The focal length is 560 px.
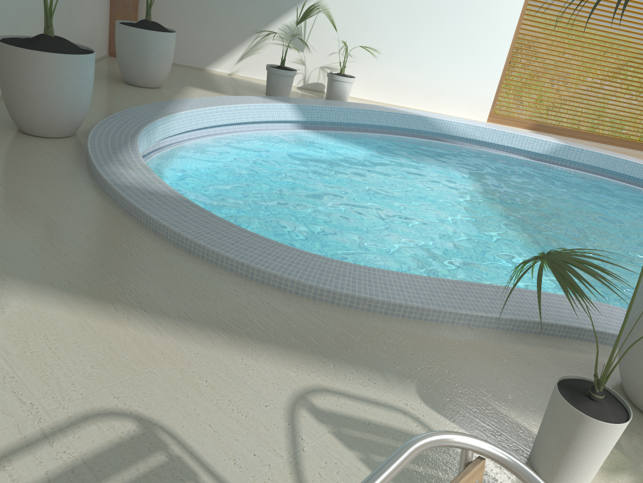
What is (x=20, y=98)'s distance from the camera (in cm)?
394

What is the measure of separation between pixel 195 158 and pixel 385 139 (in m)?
3.17

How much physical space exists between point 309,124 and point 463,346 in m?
5.07

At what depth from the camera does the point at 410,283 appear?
9.68ft

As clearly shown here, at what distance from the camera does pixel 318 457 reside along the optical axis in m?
1.84

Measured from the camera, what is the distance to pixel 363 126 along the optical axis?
7.68 metres

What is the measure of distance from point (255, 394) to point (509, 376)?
3.81 ft

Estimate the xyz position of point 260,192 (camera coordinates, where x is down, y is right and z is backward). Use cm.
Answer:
(-41, -52, -474)

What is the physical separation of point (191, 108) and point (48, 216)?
2815mm

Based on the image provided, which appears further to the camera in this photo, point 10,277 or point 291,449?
point 10,277

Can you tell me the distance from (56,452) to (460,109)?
8.06 meters

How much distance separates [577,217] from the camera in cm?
592

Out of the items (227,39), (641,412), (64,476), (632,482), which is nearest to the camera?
(64,476)

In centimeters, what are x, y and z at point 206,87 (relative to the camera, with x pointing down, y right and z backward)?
(-197, -147, -713)

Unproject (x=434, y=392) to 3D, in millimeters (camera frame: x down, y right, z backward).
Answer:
(616, 462, -2271)

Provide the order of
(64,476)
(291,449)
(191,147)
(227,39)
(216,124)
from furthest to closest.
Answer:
(227,39) > (216,124) > (191,147) > (291,449) > (64,476)

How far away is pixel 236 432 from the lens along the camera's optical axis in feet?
6.13

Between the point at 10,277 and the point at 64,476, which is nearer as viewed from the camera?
the point at 64,476

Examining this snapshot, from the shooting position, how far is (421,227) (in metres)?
4.73

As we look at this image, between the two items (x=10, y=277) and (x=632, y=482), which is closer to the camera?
(x=632, y=482)

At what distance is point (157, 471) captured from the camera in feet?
5.46

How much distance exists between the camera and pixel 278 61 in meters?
8.23

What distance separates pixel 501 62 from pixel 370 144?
2867mm
